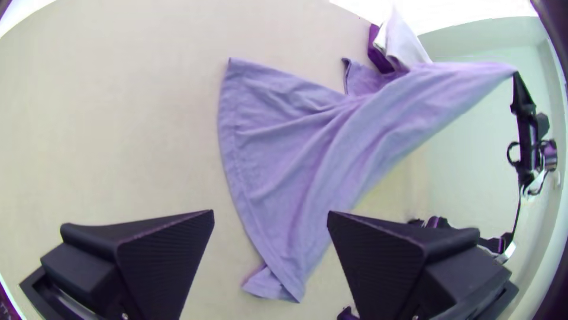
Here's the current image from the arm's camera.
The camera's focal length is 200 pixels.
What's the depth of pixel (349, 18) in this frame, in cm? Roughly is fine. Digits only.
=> 40
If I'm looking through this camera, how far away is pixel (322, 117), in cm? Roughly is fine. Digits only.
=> 31
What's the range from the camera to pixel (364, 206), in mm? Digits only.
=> 387
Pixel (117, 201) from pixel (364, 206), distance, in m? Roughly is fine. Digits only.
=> 0.42
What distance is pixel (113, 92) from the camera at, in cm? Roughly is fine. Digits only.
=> 17
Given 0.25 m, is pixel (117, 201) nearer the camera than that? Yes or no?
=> yes
